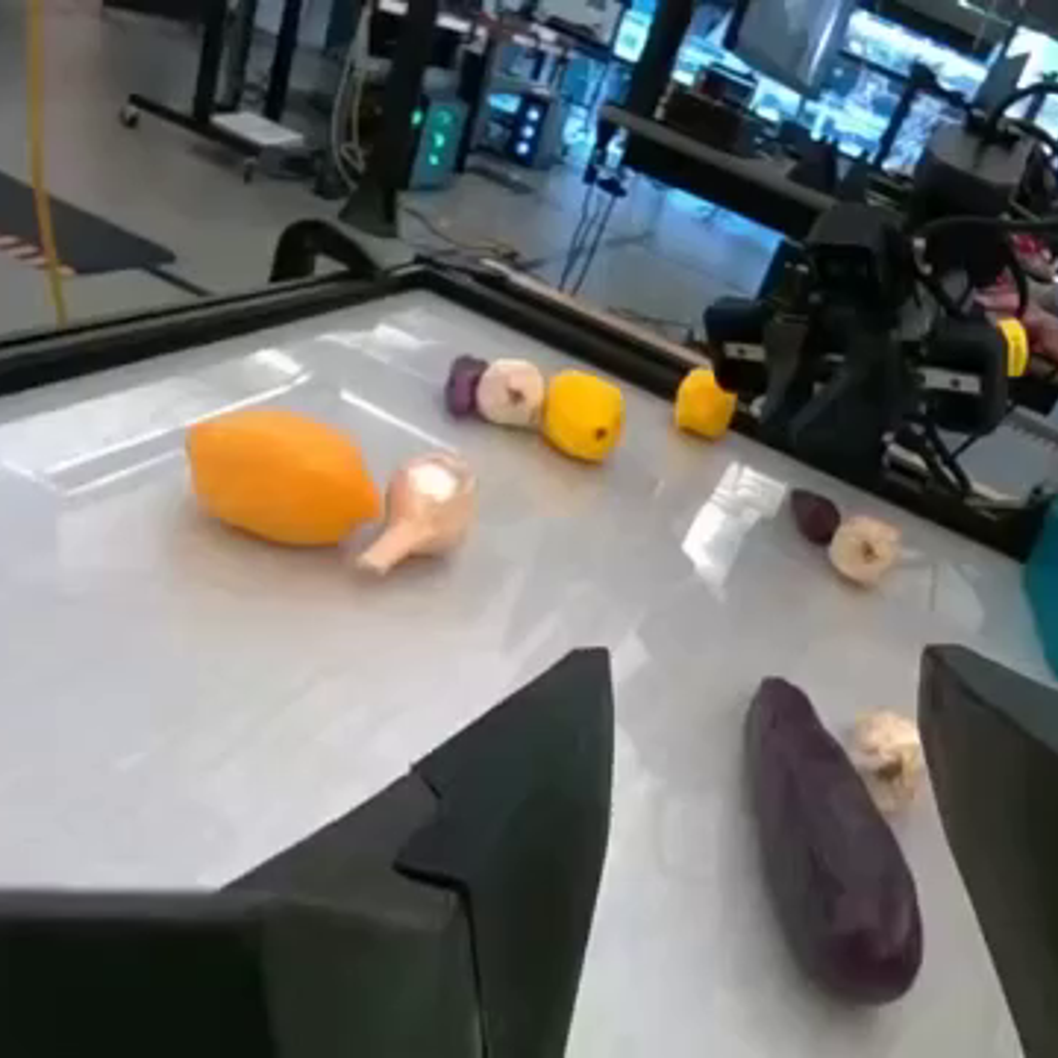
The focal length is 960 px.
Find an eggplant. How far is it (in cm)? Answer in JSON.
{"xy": [839, 880], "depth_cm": 28.4}
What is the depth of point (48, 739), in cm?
26.4
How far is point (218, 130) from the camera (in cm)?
372.4
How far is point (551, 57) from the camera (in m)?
4.163
